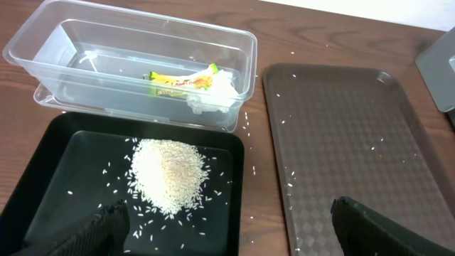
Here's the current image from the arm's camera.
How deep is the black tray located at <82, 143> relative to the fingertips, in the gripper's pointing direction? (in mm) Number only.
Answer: 226
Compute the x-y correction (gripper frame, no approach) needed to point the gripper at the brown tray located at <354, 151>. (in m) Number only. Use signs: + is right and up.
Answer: (0.219, -0.141)
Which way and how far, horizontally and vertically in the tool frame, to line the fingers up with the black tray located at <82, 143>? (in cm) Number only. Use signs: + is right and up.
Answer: (-21.9, -9.8)
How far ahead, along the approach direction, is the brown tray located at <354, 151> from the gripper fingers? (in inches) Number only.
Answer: 10.7
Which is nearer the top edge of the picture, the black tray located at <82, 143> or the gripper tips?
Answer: the black tray located at <82, 143>
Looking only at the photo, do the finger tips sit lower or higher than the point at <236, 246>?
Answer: higher
